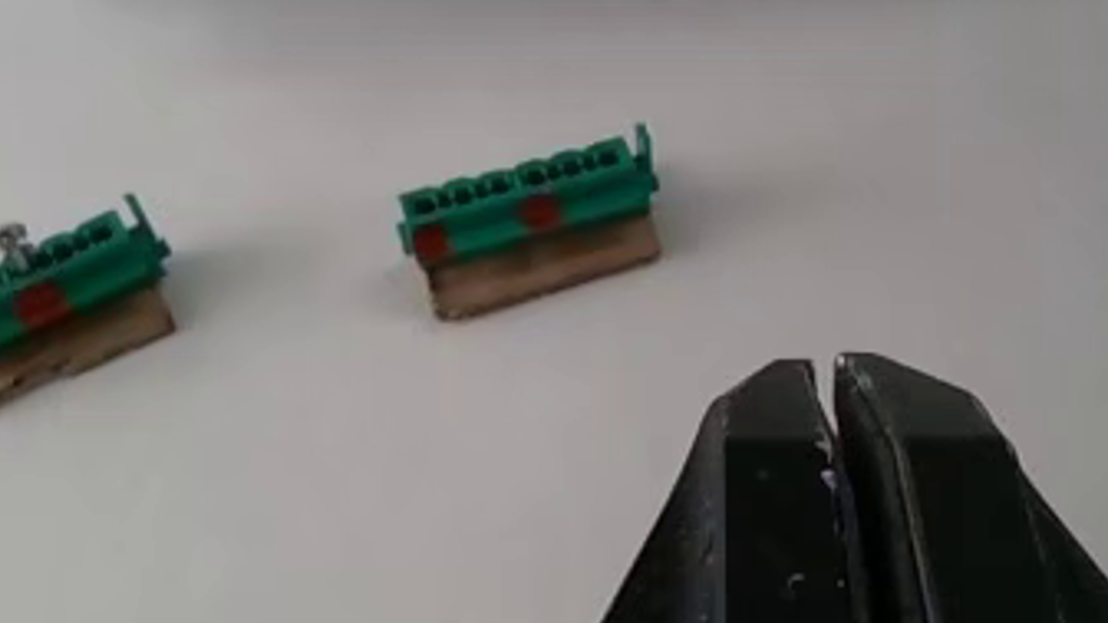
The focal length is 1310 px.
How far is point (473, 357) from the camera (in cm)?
24.3
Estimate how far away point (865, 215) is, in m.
0.259
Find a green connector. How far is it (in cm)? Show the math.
Location: (469, 219)
Edge pixels: (400, 238), (650, 167)
Size in the image = √((650 − 400)² + (238 − 167)²) = 260 px
Physical size ≈ 4.9 cm
Distance = focal length × physical size / size in the image = 1310 × 4.9 / 260 = 24.7 cm
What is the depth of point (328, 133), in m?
0.279
